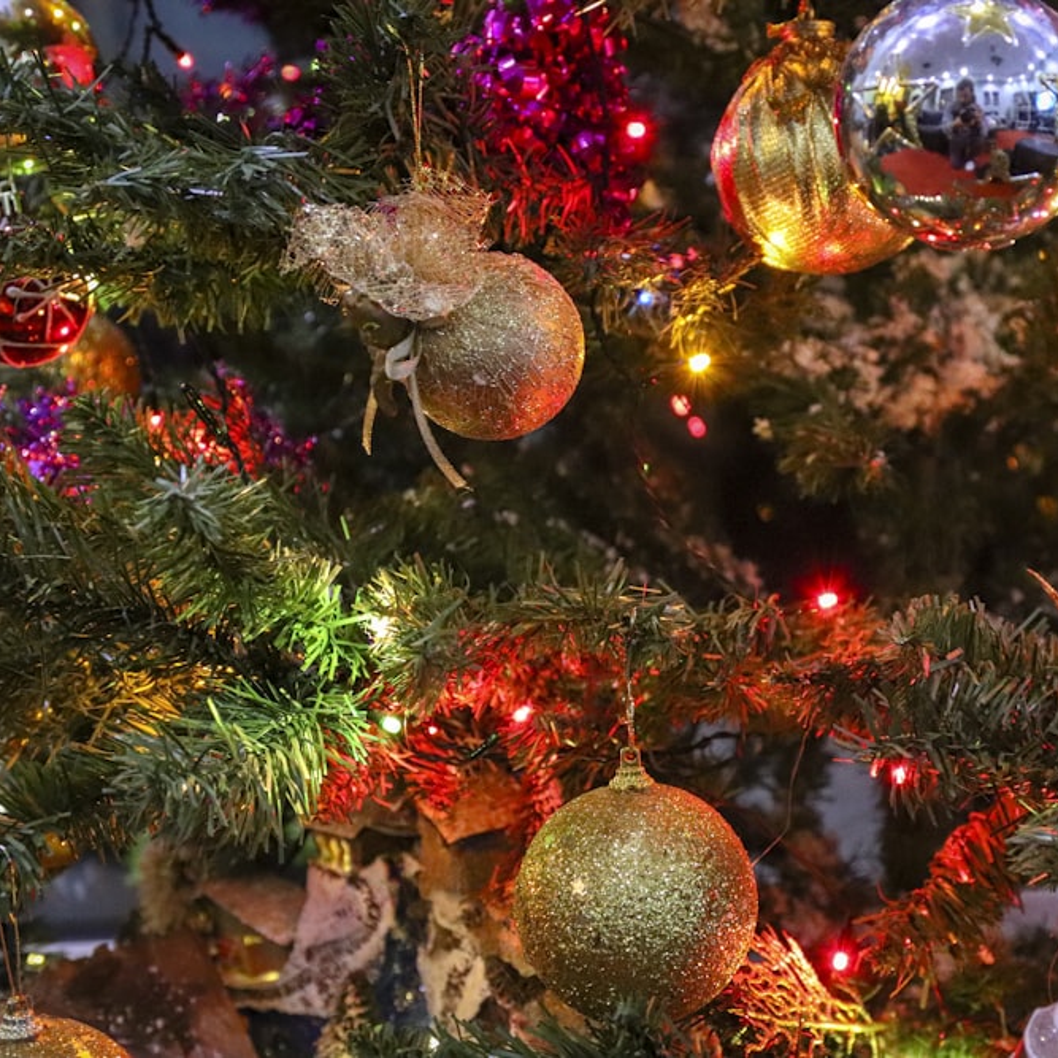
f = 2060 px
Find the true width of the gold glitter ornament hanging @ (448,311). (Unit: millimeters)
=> 95 millimeters or so.
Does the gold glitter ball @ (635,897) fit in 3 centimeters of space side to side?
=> No
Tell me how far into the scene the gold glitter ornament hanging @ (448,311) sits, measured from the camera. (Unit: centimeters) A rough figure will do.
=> It's 61 centimeters away.
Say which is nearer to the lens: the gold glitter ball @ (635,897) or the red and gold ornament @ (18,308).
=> The gold glitter ball is closer.
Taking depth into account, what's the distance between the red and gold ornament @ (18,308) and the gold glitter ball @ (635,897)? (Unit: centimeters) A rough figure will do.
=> It comes to 32 centimeters.
